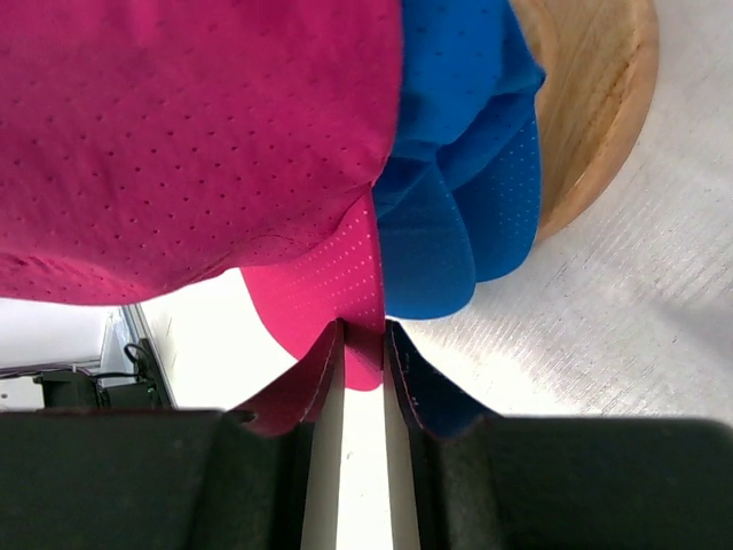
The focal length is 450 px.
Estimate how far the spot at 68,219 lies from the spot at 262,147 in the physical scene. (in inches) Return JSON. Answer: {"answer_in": 1.6}
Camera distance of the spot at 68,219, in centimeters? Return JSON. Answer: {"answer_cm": 8.5}
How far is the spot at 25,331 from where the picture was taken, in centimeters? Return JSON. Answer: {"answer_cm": 78.8}
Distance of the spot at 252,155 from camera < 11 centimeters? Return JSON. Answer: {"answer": true}
